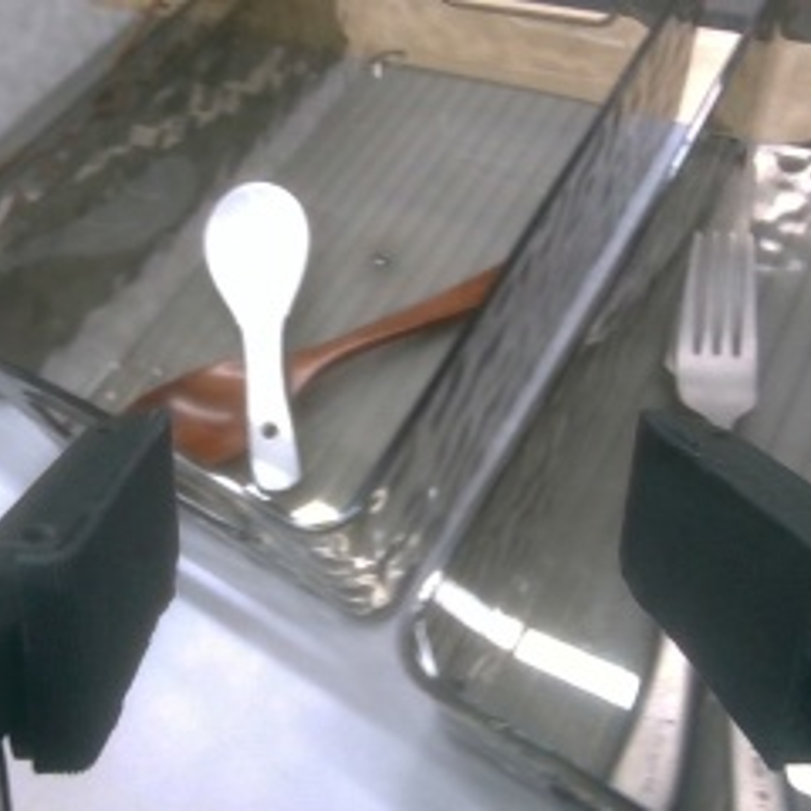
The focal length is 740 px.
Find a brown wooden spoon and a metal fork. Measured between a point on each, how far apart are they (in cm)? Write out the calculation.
Brown wooden spoon: pixel (201, 397), depth ≈ 25.2 cm
Metal fork: pixel (714, 359), depth ≈ 23.6 cm
Offset across the image ≈ 16.9 cm
Depth offset = 25.2 − 23.6 = 1.6 cm
Distance = √(offset across the image² + depth offset²) = √(16.9² + 1.6²) = 17.0 cm
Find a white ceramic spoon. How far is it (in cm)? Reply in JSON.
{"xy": [258, 228], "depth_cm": 29.4}
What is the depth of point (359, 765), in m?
0.202
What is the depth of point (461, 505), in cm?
23.6
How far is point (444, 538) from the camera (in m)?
0.234
